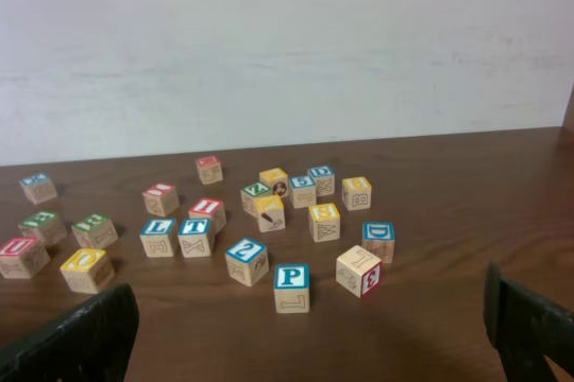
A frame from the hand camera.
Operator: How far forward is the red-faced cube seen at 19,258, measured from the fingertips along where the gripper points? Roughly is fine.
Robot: 8 inches in the pointing direction.
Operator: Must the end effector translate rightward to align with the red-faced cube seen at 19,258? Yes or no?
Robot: No
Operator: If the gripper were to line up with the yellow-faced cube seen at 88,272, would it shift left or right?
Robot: Left for the yellow-faced cube seen at 88,272.
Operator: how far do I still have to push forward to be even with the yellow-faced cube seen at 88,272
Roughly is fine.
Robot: 7 inches.
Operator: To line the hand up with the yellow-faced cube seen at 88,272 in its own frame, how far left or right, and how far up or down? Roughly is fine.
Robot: It's 8 inches left and 5 inches down in the gripper's frame.
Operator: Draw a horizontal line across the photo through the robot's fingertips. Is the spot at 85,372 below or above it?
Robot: The spot at 85,372 appears below the robot's fingertips in the photo.
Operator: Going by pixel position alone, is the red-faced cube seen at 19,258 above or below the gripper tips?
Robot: The red-faced cube seen at 19,258 appears above the gripper tips in the image.
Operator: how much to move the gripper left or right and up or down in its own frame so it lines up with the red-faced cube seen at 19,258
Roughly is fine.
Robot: The alignment correction needed for the red-faced cube seen at 19,258 in the end effector's frame is 11 inches left and 5 inches down.
